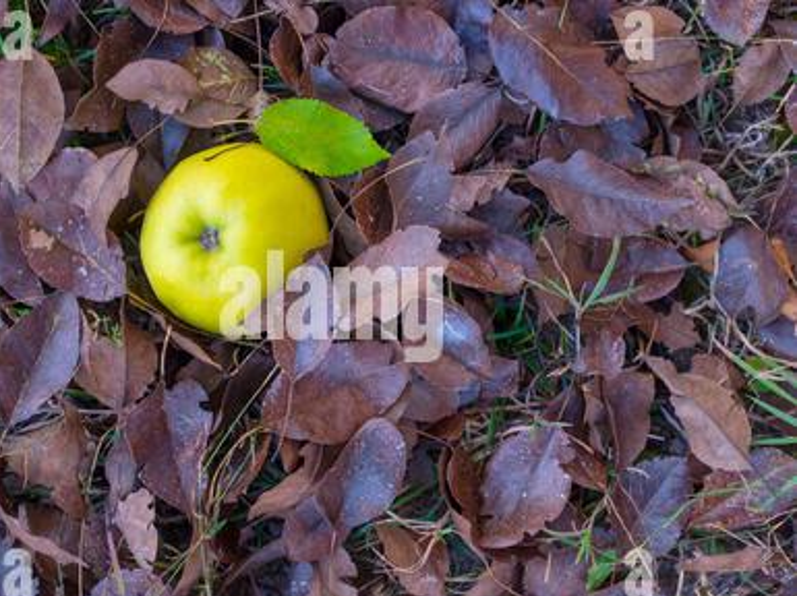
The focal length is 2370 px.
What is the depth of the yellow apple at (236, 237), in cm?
85.8
